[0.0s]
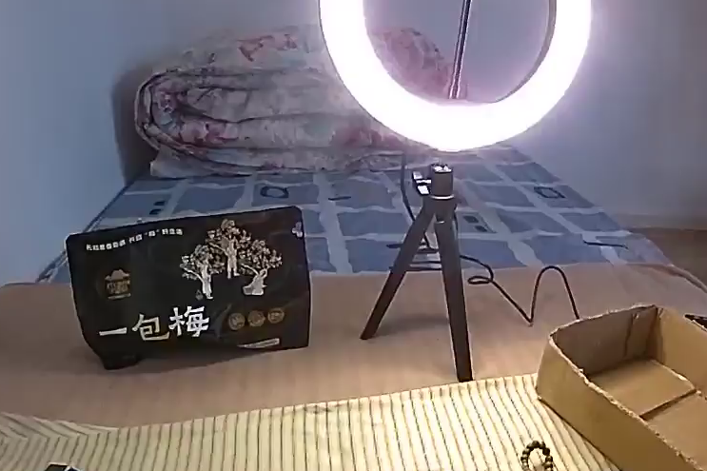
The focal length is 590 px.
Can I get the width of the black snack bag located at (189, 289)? roughly 130 mm
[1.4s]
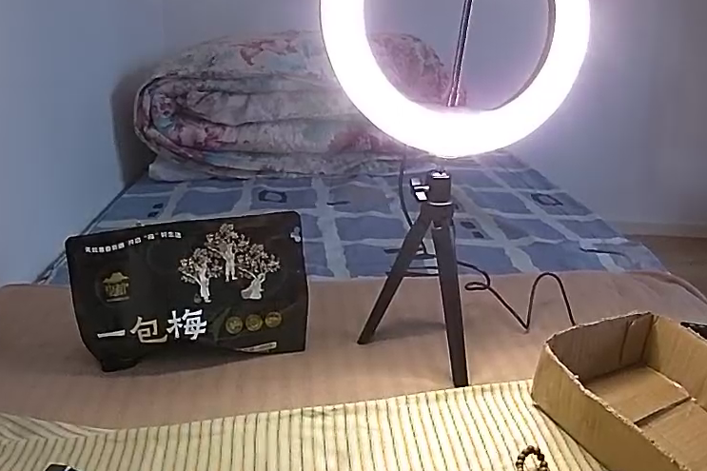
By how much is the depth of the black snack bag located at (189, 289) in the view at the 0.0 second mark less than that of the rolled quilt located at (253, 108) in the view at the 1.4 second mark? 680 mm
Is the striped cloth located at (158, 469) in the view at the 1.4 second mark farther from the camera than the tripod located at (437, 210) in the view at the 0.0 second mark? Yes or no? no
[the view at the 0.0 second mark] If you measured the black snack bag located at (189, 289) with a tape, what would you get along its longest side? roughly 236 mm
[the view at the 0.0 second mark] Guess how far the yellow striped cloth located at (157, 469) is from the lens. roughly 442 mm
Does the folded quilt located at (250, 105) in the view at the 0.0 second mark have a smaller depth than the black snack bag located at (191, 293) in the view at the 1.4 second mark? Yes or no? no
